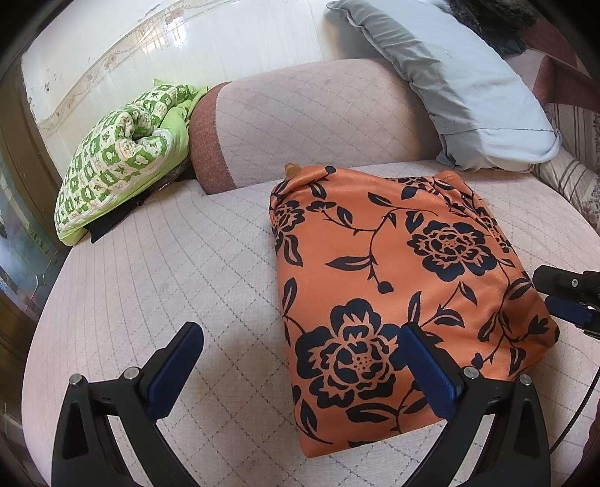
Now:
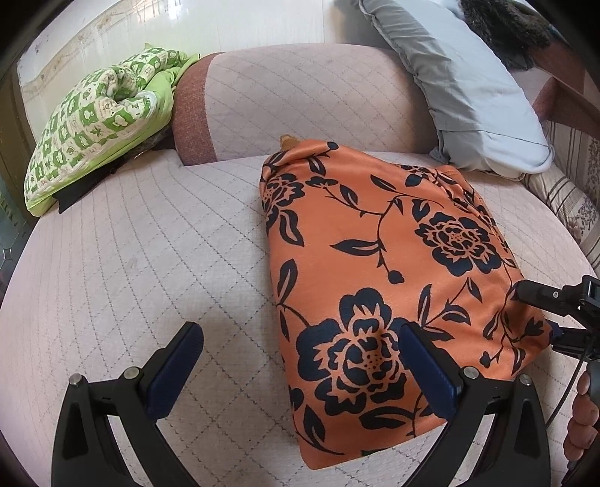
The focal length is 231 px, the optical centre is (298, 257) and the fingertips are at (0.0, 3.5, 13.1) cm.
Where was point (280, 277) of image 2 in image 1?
[284, 293]
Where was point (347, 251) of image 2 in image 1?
[340, 268]
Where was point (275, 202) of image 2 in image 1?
[281, 228]
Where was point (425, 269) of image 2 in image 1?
[414, 277]
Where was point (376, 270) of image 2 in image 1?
[366, 282]
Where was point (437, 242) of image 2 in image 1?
[428, 250]
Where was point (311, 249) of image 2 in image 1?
[308, 268]
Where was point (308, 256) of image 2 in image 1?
[305, 274]
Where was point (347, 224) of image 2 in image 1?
[341, 243]
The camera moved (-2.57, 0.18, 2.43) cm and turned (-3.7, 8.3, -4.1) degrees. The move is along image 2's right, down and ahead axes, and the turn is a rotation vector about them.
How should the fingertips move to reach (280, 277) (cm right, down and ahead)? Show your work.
Same point in image 1: (284, 293)
Lens distortion: small
Corrected for the turn = (284, 293) rotated by (3.7, -8.3, 4.1) degrees = (248, 276)
Parallax in x = 248 - 280 = -32 px
Pixels from centre = 248 - 298 = -50 px
Depth = (focal length * move right - pixels from centre * move ahead) / parallax = (231 * (-2.57) - (-50) * 2.43) / (-32) = (-593.67 - (-121.5)) / (-32) = -472.17 / (-32) = 14.8 cm
Right of the camera = (x - centre x) * depth / focal length = (280 - 298) * 14.8 / 231 = -1.2 cm
Down from the camera = (y - centre y) * depth / focal length = (277 - 257) * 14.8 / 231 = 1.3 cm
From the fingertips = (right, down, depth) - fingertips = (-1.2, 1.3, 14.8) - (0.0, 3.5, 13.1) = (-1.2, -2.2, 1.7) cm
Between the fingers? no
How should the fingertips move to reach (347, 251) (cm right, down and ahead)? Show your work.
Same point in image 1: (340, 268)
Lens distortion: small
Corrected for the turn = (340, 268) rotated by (3.7, -8.3, 4.1) degrees = (306, 255)
Parallax in x = 306 - 347 = -41 px
Pixels from centre = 306 - 298 = 8 px
Depth = (focal length * move right - pixels from centre * move ahead) / parallax = (231 * (-2.57) - 8 * 2.43) / (-41) = (-593.67 - 19.44) / (-41) = -613.11 / (-41) = 15.0 cm
Right of the camera = (x - centre x) * depth / focal length = (347 - 298) * 15.0 / 231 = 3.2 cm
Down from the camera = (y - centre y) * depth / focal length = (251 - 257) * 15.0 / 231 = -0.4 cm
From the fingertips = (right, down, depth) - fingertips = (3.2, -0.4, 15.0) - (0.0, 3.5, 13.1) = (3.2, -3.9, 1.9) cm
Between the fingers? no
